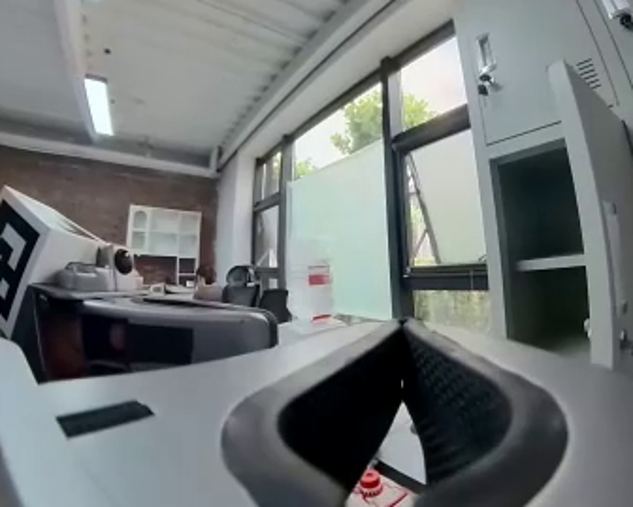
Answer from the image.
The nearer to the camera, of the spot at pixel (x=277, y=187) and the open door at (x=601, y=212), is the open door at (x=601, y=212).
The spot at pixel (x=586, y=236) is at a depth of 0.17 m.
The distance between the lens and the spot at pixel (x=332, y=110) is 2.31 m.
